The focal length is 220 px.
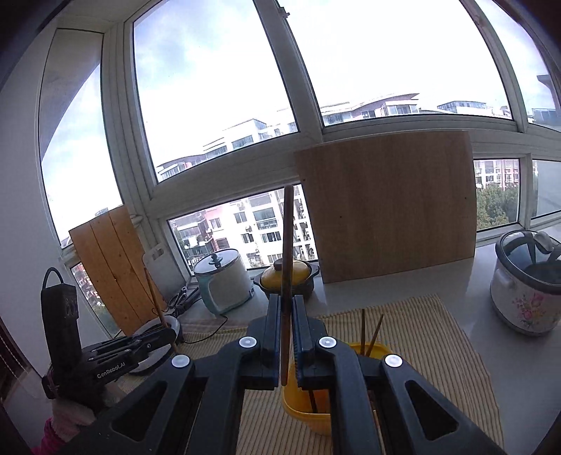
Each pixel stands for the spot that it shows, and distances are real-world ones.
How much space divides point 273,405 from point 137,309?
0.593m

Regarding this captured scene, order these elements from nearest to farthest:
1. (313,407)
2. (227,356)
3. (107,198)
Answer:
(227,356)
(313,407)
(107,198)

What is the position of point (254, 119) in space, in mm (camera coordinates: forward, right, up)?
(595, -88, 383)

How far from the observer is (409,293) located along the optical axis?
0.504 meters

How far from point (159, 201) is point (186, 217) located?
13.8 centimetres

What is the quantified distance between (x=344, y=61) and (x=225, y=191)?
1.951ft

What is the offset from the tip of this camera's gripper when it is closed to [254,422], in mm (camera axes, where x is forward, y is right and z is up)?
(159, -53, -297)

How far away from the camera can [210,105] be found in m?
0.596

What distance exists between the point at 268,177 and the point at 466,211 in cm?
64.2

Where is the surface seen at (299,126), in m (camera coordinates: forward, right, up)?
(0.553, 0.050, 0.330)

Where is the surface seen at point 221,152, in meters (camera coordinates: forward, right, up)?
(0.657, -0.204, 0.299)

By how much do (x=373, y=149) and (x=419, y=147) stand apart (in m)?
0.142

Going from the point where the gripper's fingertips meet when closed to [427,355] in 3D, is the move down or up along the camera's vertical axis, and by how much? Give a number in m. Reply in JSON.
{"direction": "down", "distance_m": 0.190}

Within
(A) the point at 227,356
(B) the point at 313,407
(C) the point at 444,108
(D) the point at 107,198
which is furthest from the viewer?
(D) the point at 107,198

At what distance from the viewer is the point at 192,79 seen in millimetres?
559

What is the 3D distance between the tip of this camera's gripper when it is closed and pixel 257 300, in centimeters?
58.1

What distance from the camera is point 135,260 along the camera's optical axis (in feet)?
2.185

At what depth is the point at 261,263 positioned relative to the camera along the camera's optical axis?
0.837 meters

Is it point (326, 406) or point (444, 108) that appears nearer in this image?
point (326, 406)

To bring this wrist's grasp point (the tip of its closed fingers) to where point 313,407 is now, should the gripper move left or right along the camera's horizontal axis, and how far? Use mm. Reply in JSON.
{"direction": "right", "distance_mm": 50}

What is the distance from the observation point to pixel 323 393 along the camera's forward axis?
291mm

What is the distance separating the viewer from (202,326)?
602 mm

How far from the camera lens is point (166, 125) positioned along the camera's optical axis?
2.115ft

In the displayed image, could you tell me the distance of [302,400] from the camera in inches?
9.96

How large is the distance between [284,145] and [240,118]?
182 millimetres

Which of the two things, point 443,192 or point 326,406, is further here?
point 443,192

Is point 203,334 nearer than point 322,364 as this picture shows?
No
